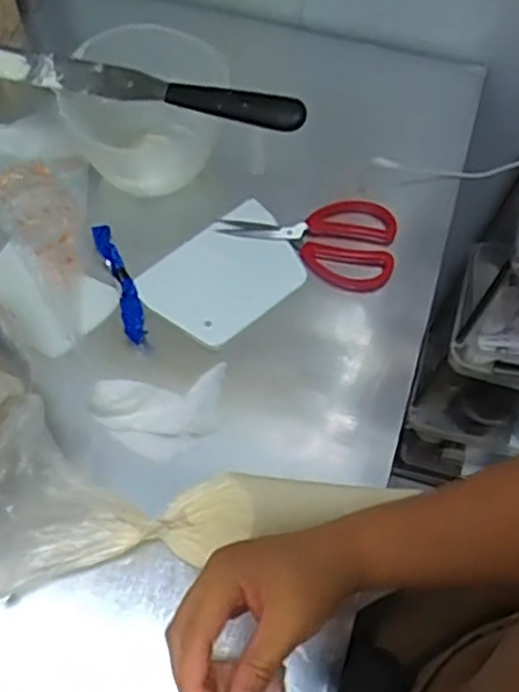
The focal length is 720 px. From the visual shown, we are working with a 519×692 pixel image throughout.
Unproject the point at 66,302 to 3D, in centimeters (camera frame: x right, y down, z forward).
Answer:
(-17.4, -3.9, 63.9)

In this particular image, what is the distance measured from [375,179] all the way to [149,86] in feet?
0.820

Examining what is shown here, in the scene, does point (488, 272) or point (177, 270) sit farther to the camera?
point (488, 272)

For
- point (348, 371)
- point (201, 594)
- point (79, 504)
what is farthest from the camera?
point (348, 371)

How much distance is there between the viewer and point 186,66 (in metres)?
0.676

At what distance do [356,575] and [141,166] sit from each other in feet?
1.401

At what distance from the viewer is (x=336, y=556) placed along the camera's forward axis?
1.362 ft

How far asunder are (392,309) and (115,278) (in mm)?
792

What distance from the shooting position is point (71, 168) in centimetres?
69.3

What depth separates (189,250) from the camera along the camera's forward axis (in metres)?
0.678

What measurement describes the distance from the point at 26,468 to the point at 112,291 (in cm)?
24.1

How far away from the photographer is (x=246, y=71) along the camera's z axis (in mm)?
933

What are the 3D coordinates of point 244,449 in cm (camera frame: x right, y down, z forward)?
(-3.4, 23.8, 163.4)

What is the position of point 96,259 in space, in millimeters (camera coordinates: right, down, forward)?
(-155, -81, 674)

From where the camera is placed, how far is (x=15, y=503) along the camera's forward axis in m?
0.453

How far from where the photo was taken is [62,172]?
2.305ft

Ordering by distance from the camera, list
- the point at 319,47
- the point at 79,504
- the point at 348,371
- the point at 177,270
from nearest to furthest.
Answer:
the point at 79,504
the point at 177,270
the point at 319,47
the point at 348,371

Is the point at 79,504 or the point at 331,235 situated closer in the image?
the point at 79,504

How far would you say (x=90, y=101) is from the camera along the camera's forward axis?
652 mm

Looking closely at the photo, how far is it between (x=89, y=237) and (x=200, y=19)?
0.354 m

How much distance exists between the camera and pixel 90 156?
0.666m

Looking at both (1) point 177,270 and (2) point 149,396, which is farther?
(1) point 177,270

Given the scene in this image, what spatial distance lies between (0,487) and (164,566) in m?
0.171
